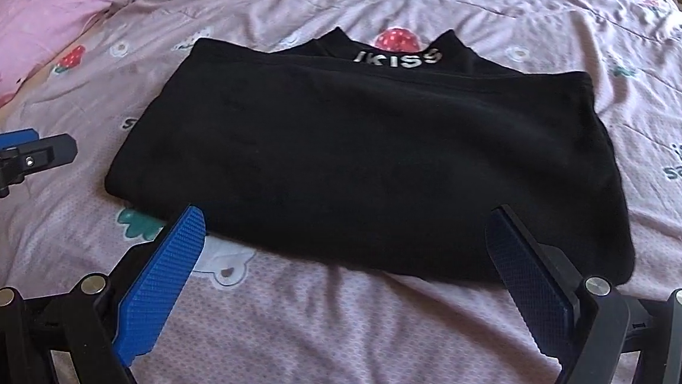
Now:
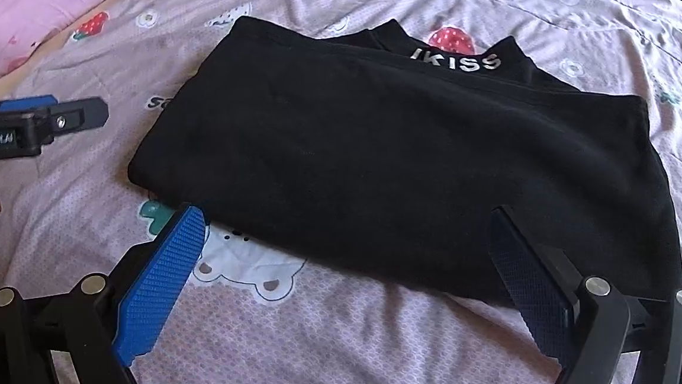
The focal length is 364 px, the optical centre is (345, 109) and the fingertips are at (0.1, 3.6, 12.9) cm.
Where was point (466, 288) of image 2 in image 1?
[403, 266]
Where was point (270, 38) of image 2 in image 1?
[225, 56]
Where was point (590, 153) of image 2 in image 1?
[528, 131]
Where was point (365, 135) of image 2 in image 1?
[306, 134]
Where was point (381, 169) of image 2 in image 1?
[319, 163]
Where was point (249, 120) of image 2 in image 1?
[205, 130]
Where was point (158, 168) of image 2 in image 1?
[129, 179]
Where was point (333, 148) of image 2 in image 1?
[277, 148]
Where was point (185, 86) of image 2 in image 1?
[149, 106]
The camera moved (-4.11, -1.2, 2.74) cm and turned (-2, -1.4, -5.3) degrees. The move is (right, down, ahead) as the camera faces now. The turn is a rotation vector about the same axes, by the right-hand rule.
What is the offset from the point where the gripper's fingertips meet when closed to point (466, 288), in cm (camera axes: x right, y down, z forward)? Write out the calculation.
In image 1: (403, 266)
Lens distortion: too large to triangulate
Depth ≈ 19.2 cm
Right of the camera ≈ 7.3 cm
Down from the camera ≈ 10.8 cm
Offset = (right, down, depth) - fingertips = (7.3, 10.8, 19.2) - (0.1, 3.6, 12.9) = (7.2, 7.2, 6.3) cm
If I closed now, would that point be between the fingertips? no
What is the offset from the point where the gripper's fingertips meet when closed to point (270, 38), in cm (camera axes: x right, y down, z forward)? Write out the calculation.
In image 1: (225, 56)
Lens distortion: too large to triangulate
Depth ≈ 36.0 cm
Right of the camera ≈ -7.6 cm
Down from the camera ≈ -7.2 cm
Offset = (right, down, depth) - fingertips = (-7.6, -7.2, 36.0) - (0.1, 3.6, 12.9) = (-7.7, -10.8, 23.1) cm
If I closed now, would that point be between the fingertips? no
